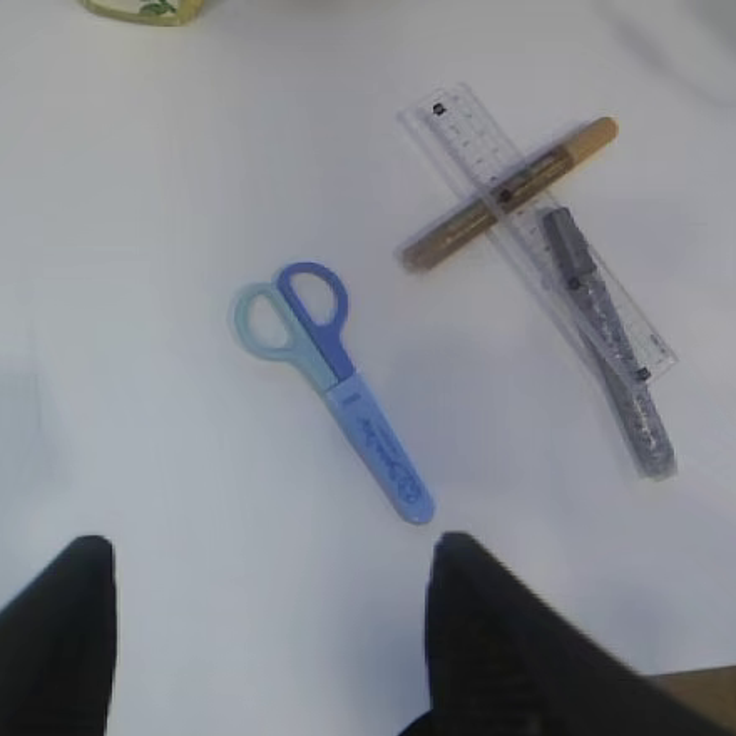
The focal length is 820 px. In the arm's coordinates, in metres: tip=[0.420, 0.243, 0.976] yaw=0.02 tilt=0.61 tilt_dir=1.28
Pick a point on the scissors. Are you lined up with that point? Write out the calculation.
Scissors: pixel (315, 350)
Where the gripper would land if it went straight down: (155, 562)
Error right in the image ≈ 0.065 m
Error up in the image ≈ 0.088 m
Image right, in the arm's axes = (cos(yaw), sin(yaw)) = (cos(0.02), sin(0.02)) = (1.000, 0.020)
Image up, in the arm's axes = (-sin(yaw), cos(yaw)) = (-0.020, 1.000)
Move = error right × image right + error up × image up = 0.065 × (1.000, 0.020) + 0.088 × (-0.020, 1.000) = (0.063, 0.089) m
Target = tip + move = (0.420, 0.243) + (0.063, 0.089) = (0.483, 0.332) m
Distance to move = √(0.063² + 0.089²) = 0.109 m
Lined up (within 0.02 m)? 0.109 ≥ 0.02, so no
